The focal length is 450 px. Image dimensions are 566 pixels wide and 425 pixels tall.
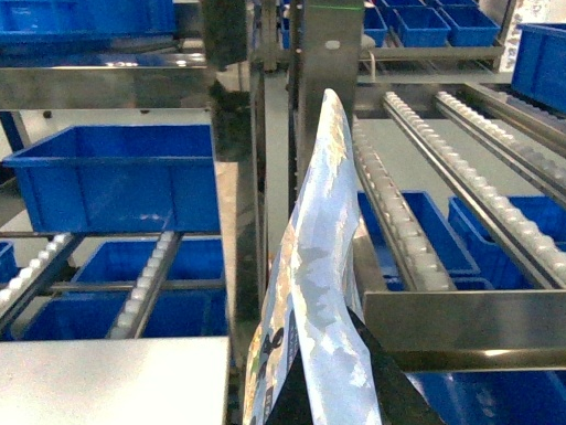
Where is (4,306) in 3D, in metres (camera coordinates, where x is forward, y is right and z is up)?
(0.727, -0.452, -0.153)

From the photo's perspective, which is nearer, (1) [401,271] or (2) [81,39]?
(2) [81,39]

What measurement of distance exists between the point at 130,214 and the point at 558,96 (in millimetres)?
981

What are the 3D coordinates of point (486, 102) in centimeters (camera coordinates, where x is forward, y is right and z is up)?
(109.2, 50.1, 27.4)

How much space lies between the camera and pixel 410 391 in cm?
6.7

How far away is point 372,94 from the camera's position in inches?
46.82

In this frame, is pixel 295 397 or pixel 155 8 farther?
pixel 155 8

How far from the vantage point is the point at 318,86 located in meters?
0.405

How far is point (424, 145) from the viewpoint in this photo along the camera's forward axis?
88.3 centimetres

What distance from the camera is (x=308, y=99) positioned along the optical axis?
411 mm

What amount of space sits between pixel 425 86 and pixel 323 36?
3.021 feet

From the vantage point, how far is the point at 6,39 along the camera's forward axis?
14.36 inches

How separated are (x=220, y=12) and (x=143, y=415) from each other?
15.75 inches

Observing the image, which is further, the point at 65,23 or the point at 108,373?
the point at 108,373

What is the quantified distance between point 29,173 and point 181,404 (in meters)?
0.657

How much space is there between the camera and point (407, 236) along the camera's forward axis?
1.782ft

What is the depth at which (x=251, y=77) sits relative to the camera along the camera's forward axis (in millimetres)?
371
